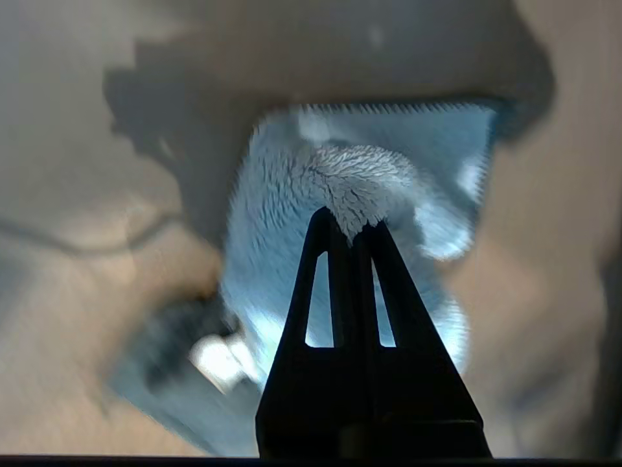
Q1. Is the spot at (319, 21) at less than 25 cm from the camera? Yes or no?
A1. yes

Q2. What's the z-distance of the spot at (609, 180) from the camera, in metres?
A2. 0.196 m

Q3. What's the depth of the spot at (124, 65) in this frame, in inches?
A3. 5.6 in

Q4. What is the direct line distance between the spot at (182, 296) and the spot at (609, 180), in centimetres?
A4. 20.8 cm

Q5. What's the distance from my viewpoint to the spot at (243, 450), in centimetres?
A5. 26.7 cm

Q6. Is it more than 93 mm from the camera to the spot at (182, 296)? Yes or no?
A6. yes

